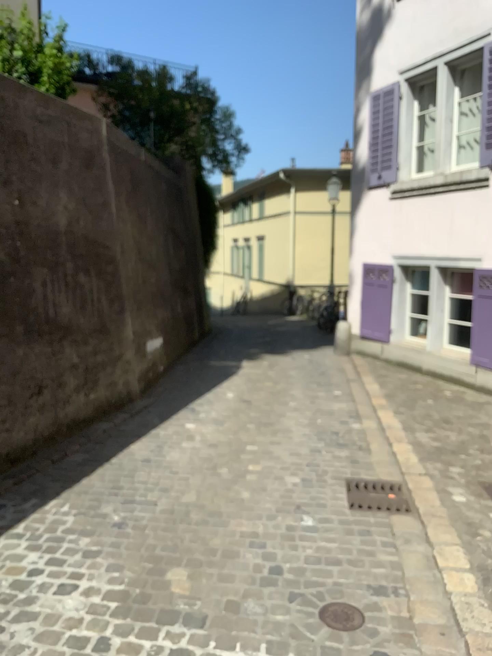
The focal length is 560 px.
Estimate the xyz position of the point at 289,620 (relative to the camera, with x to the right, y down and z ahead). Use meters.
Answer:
(0.17, 1.17, 2.21)

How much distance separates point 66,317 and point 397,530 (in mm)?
2970

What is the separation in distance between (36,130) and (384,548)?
12.5 feet

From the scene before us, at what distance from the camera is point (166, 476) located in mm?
3670

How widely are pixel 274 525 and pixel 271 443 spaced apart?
1459 millimetres

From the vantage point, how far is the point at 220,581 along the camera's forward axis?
8.05 feet

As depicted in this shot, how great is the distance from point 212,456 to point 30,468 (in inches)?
49.3

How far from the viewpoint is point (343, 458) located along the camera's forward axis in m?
4.14

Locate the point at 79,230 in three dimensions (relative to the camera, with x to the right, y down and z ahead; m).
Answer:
(-1.44, -0.82, 4.78)

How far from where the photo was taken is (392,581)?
2.49 m

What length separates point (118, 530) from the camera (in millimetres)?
2898

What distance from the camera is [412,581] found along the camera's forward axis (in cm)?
250

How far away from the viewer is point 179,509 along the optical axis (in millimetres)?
3166

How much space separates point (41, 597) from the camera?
2.32m

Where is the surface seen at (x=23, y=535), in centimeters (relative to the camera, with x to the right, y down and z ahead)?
(-114, 107, 284)

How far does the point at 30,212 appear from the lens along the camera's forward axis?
4160mm

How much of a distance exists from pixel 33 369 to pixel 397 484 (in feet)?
8.71
